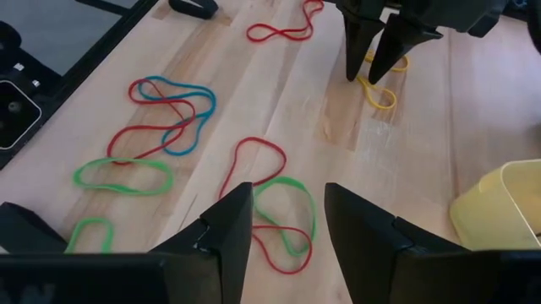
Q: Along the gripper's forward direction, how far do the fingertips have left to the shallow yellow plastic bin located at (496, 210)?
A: 7.2 cm
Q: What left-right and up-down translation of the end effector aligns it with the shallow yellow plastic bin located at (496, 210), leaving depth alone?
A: Right by 15.3 cm and down by 5.3 cm
